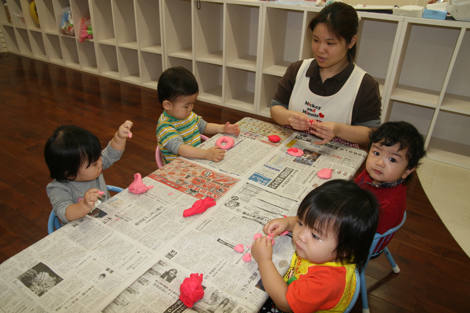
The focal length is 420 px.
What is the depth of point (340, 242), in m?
1.12
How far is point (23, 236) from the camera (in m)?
1.99
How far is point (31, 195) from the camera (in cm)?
227.1
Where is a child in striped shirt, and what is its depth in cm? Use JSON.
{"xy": [184, 118], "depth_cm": 185.8}
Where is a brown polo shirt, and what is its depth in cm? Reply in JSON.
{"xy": [332, 87], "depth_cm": 179.3}
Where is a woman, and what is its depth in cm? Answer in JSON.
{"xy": [330, 83], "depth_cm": 179.4}
